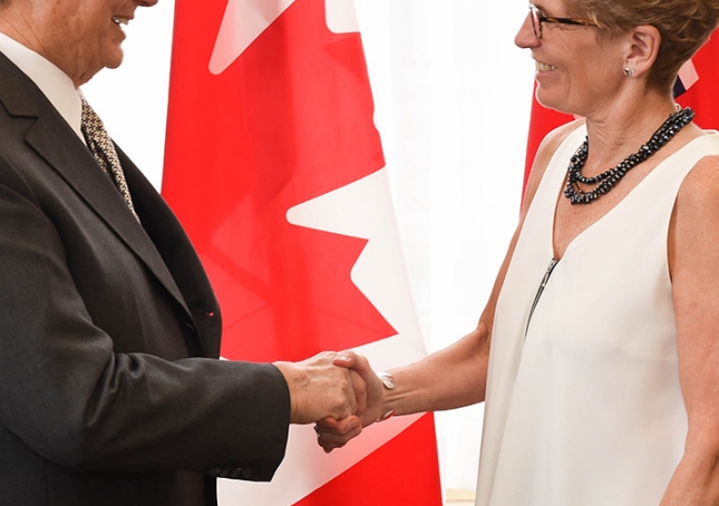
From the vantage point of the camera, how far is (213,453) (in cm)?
135

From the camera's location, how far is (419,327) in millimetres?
2174

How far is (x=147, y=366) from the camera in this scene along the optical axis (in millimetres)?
1316

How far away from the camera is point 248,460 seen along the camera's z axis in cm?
139

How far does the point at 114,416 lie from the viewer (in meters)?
1.25

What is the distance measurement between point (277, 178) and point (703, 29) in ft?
2.86

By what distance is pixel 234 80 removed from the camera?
2.08 meters

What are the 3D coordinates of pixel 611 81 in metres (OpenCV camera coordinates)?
(0.36, -0.24, 1.56)

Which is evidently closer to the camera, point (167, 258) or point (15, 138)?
point (15, 138)

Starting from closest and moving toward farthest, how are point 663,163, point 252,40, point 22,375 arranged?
point 22,375
point 663,163
point 252,40

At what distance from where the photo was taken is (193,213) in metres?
2.08

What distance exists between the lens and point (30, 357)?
47.7 inches

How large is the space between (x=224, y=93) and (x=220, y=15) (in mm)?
149

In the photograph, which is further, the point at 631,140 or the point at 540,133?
the point at 540,133

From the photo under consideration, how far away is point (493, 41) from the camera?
7.88ft

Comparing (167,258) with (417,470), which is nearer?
(167,258)

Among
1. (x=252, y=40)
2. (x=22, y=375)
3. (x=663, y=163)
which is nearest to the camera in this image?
(x=22, y=375)

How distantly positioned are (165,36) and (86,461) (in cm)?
136

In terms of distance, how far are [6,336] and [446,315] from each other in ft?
4.42

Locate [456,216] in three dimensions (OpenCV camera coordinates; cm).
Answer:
(21, -8, 240)

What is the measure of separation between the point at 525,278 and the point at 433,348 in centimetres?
83

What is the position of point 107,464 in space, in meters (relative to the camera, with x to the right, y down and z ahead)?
(-0.29, 0.24, 1.26)

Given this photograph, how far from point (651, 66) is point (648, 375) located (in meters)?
0.43
